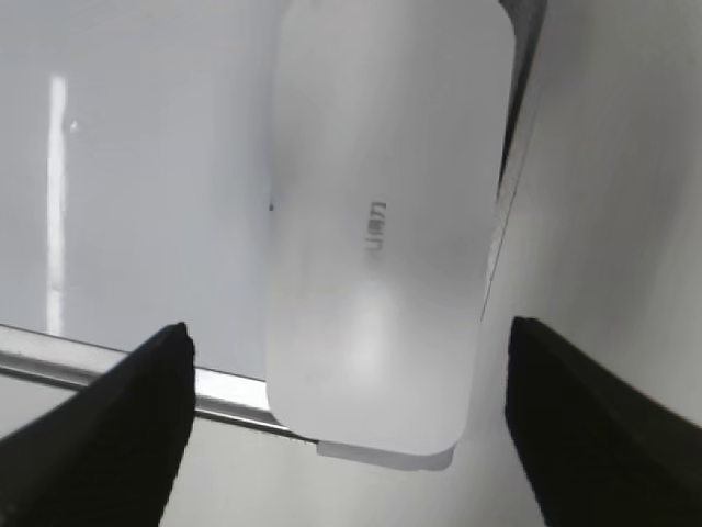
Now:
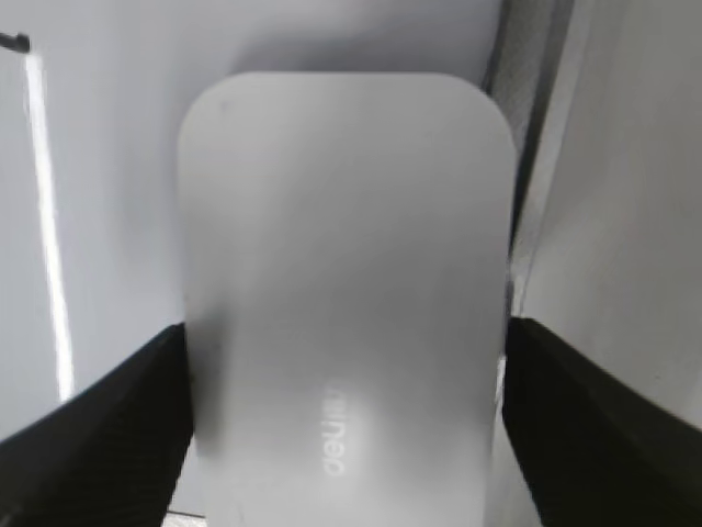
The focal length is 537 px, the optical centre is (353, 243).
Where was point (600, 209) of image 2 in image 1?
[578, 131]
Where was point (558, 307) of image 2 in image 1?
[544, 212]
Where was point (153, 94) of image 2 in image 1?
[249, 18]
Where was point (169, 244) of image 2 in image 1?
[246, 138]
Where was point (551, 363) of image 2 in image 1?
on the gripper
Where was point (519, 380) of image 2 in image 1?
on the gripper
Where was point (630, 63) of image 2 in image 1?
[602, 18]
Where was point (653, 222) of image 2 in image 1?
[618, 143]
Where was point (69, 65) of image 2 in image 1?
out of view
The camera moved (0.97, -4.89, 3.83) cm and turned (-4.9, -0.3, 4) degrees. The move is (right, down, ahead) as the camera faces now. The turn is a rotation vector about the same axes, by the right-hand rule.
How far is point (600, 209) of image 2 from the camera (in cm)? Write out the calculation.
In image 1: (578, 131)
Lens distortion: small
Without the rotation = (578, 131) rotated by (4.9, 0.3, -4) degrees = (576, 66)
Disparity in y = 66 - 209 = -143 px
Pixels from centre = 66 - 243 = -177 px
Depth = (focal length * move down - pixels from centre * move ahead) / disparity = (537 * (-4.89) - (-177) * 3.83) / (-143) = (-2625.93 - (-677.91)) / (-143) = -1948.02 / (-143) = 13.6 cm
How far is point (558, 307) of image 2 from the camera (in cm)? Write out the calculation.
In image 1: (544, 212)
Lens distortion: small
Without the rotation = (544, 212) rotated by (4.9, 0.3, -4) degrees = (545, 152)
Disparity in y = 152 - 307 = -155 px
Pixels from centre = 152 - 243 = -91 px
Depth = (focal length * move down - pixels from centre * move ahead) / disparity = (537 * (-4.89) - (-91) * 3.83) / (-155) = (-2625.93 - (-348.53)) / (-155) = -2277.4 / (-155) = 14.7 cm
